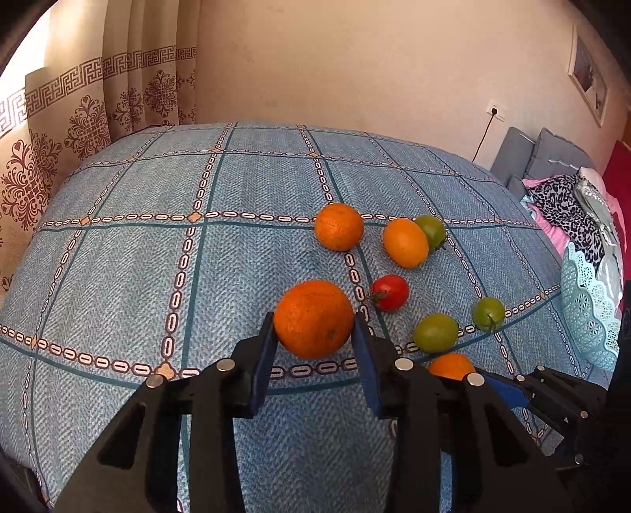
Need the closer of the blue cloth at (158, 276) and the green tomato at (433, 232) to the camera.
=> blue cloth
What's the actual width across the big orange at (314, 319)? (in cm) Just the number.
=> 3.7
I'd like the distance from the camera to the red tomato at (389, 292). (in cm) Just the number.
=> 15.1
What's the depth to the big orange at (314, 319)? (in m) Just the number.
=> 0.100
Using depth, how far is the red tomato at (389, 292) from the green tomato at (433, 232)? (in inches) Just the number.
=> 3.4
